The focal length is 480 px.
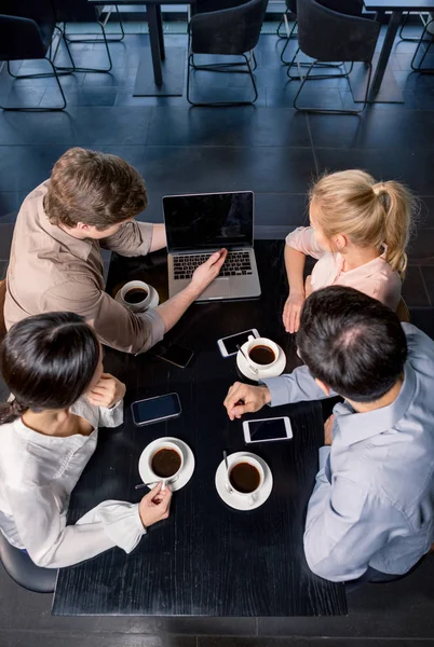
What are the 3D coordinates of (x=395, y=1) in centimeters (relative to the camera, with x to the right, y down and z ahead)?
(123, -222, 334)

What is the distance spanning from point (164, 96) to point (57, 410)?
3.61m

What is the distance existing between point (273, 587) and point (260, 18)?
3553 mm

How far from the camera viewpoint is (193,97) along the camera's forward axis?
411cm

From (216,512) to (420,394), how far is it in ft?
2.03

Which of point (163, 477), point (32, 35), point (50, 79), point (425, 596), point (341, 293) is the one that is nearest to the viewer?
point (341, 293)

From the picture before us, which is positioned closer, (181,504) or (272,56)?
(181,504)

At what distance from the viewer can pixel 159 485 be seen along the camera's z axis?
1.32 metres

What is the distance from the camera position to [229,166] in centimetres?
360

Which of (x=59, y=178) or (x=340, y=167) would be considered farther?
(x=340, y=167)

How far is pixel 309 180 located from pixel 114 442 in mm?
2673

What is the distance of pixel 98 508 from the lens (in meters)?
1.31

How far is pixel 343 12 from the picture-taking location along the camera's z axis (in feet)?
12.6

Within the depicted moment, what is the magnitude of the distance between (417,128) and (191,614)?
3.88 m

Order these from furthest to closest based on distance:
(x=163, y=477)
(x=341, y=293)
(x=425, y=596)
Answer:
(x=425, y=596), (x=163, y=477), (x=341, y=293)

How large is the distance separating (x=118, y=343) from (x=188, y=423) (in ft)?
1.13

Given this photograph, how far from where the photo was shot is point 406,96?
413 cm

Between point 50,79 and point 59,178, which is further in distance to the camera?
point 50,79

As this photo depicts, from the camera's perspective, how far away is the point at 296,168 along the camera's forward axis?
11.8ft

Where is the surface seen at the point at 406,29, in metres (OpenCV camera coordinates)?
(1.83, -2.85, 4.69)

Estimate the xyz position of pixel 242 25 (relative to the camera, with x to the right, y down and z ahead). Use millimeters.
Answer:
(175, -2062, 3350)

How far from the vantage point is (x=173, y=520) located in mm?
1306

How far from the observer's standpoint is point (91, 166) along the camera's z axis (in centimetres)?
155
